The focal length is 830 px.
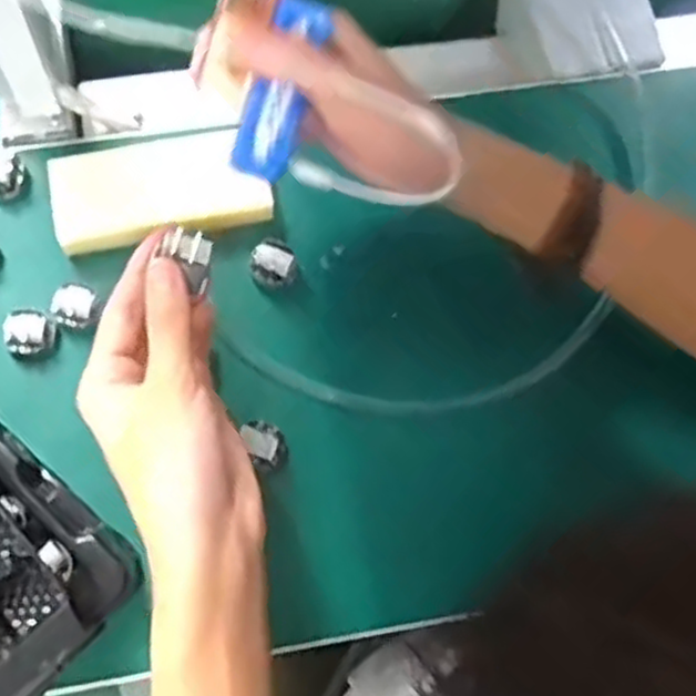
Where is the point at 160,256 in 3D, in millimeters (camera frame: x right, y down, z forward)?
(-79, -38, 341)

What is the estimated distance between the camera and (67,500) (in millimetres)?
432

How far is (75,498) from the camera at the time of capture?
0.432 meters

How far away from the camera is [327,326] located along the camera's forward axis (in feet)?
1.551

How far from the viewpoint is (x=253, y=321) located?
1.525 ft

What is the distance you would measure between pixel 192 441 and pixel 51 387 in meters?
0.157

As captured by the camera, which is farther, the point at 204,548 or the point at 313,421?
the point at 313,421

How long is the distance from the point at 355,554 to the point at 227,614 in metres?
0.145

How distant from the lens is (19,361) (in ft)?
1.450

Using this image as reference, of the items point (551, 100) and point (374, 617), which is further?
point (551, 100)

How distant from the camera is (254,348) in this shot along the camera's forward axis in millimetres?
462

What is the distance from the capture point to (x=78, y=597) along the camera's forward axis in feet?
1.313

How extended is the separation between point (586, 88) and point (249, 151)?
265 mm

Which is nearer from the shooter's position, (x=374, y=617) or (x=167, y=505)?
(x=167, y=505)

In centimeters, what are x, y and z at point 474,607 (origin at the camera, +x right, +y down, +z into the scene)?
(6.4, 13.2, 44.9)

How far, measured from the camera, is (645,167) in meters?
0.524

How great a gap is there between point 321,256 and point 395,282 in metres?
0.045

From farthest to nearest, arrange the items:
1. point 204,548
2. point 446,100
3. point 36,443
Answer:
point 446,100, point 36,443, point 204,548

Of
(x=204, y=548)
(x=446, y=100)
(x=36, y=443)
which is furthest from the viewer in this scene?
(x=446, y=100)

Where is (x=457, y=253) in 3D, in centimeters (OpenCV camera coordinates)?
(6.3, -5.5, 48.3)

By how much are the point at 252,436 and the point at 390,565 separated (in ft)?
0.332

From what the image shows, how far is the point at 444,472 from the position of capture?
459mm

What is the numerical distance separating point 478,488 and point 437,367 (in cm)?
6.7
